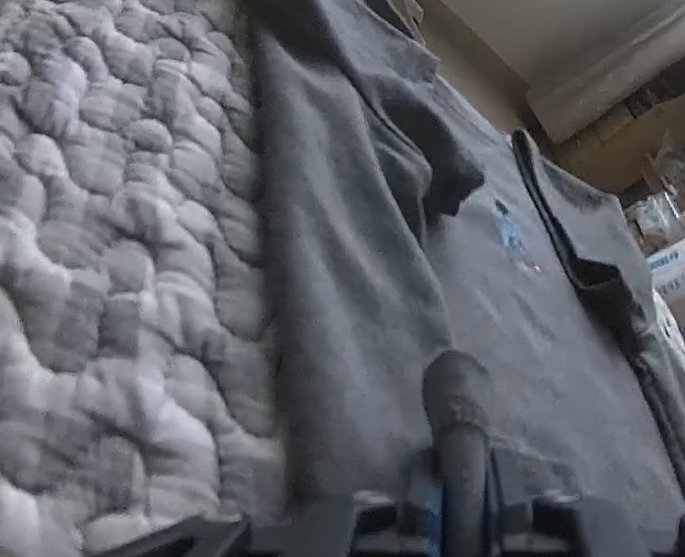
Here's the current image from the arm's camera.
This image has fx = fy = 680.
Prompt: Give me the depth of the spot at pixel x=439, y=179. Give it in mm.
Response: about 289 mm

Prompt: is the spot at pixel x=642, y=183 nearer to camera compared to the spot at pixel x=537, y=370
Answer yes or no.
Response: no

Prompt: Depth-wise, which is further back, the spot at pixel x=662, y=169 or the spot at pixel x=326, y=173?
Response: the spot at pixel x=662, y=169

